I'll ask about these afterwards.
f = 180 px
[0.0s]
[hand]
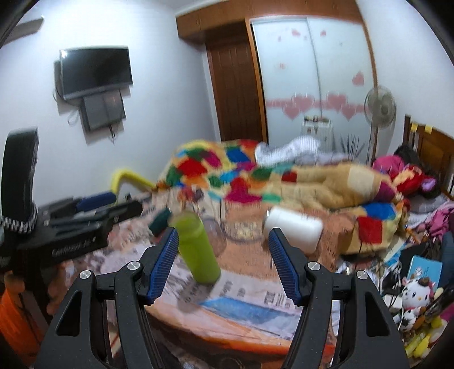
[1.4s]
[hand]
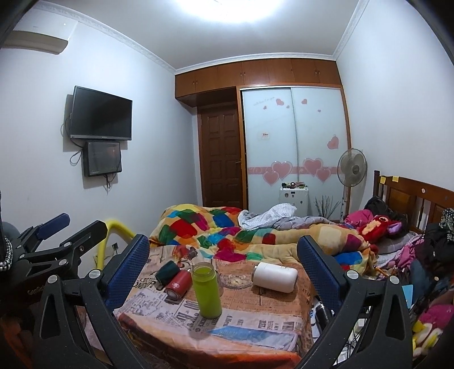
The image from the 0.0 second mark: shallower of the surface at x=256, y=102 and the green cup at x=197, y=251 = the green cup at x=197, y=251
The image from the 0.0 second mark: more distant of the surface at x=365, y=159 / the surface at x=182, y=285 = the surface at x=365, y=159
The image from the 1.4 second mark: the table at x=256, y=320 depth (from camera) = 37.5 cm
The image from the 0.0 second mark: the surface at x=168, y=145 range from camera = 198.7 cm
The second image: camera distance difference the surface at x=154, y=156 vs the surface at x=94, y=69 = 108.8 cm
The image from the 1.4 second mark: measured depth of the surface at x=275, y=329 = 33.0 cm
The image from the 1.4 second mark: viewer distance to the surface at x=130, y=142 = 165.3 cm
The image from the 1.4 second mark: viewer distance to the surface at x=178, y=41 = 153.9 cm
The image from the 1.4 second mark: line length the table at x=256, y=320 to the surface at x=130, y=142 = 186.8 cm
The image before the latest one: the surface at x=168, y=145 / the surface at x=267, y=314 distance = 201.0 cm
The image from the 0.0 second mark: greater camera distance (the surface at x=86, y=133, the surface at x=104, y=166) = the surface at x=104, y=166
